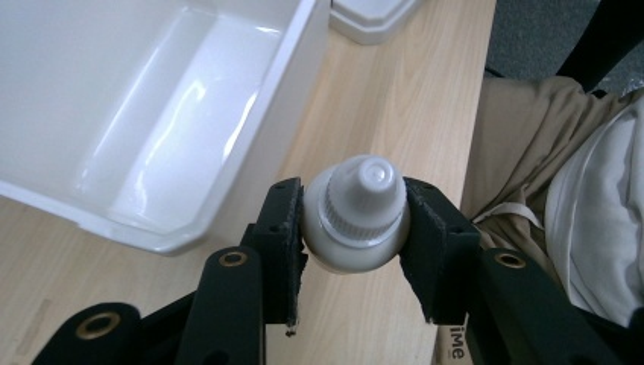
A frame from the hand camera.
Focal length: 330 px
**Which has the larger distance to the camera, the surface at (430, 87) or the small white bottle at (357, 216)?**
the surface at (430, 87)

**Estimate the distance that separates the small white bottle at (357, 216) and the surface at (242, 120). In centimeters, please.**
24 cm

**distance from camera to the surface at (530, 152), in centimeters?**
39 cm

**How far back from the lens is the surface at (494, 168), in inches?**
16 in

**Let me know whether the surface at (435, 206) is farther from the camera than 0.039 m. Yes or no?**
yes

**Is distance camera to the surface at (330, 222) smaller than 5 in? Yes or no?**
yes

